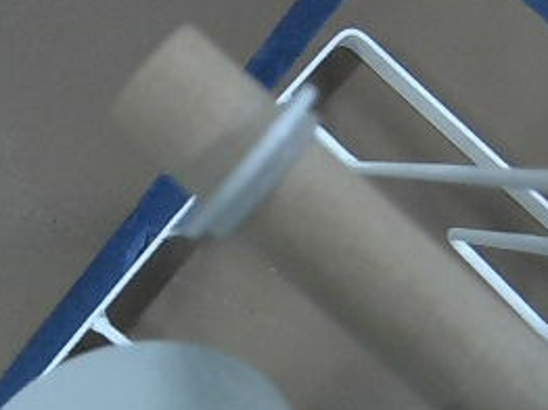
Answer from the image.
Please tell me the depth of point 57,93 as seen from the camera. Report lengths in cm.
~27.1 centimetres.
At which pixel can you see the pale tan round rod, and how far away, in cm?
473,344, 10.1 centimetres
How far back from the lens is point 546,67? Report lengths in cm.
~28.8 centimetres.
